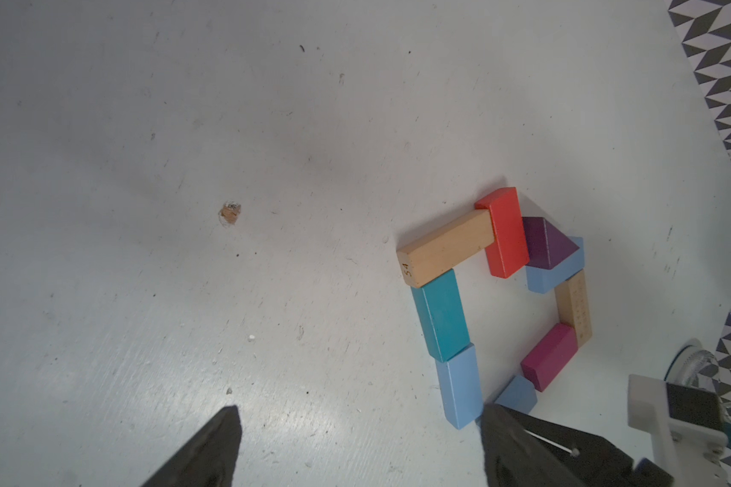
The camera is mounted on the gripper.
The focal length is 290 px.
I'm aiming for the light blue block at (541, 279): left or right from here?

right

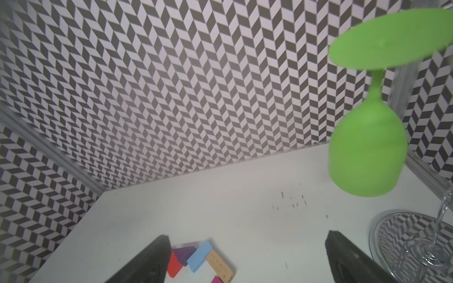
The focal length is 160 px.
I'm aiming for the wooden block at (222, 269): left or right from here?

left

